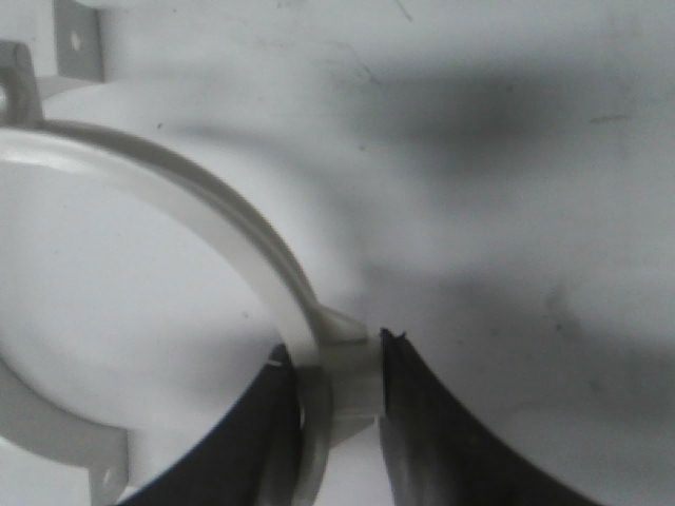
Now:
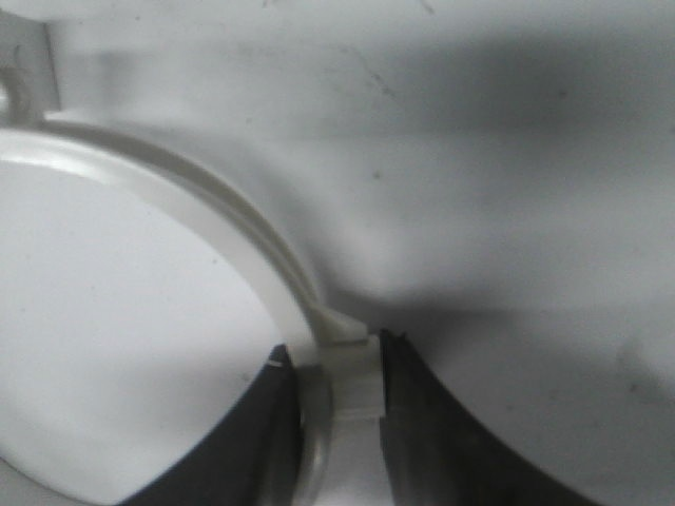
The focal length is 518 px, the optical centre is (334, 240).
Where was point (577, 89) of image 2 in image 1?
[521, 86]
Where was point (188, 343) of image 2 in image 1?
[198, 283]
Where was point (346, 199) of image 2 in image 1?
[336, 167]
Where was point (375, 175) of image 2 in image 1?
[361, 148]
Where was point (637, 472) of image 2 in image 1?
[560, 398]
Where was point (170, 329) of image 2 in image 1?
[184, 271]
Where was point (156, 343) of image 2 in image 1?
[171, 282]
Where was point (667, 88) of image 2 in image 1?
[589, 89]
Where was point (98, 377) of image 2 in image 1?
[119, 311]
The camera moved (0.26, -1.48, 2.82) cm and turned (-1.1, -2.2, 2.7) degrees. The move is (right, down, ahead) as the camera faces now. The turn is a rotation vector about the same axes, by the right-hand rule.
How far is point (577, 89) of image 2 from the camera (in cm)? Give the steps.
Match in image 1: (521, 86)
Lens distortion: small
Without the rotation = (521, 86) rotated by (1.1, 2.2, -2.7) degrees = (537, 63)
Disparity in x = 537 - 577 = -40 px
Pixels from centre = 537 - 334 = 203 px
Depth = (focal length × move right - pixels from centre × move ahead) / disparity = (518 × 0.26 - 203 × 2.82) / (-40) = (134.68 - 572.46) / (-40) = -437.78 / (-40) = 10.9 cm
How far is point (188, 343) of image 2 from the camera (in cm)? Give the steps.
Match in image 1: (198, 283)
Lens distortion: small
Without the rotation = (198, 283) rotated by (1.1, 2.2, -2.7) degrees = (221, 278)
Disparity in y = 278 - 343 = -65 px
Pixels from centre = 278 - 240 = 38 px
Depth = (focal length × move down - pixels from centre × move ahead) / disparity = (518 × (-1.48) - 38 × 2.82) / (-65) = (-766.64 - 107.16) / (-65) = -873.8 / (-65) = 13.4 cm
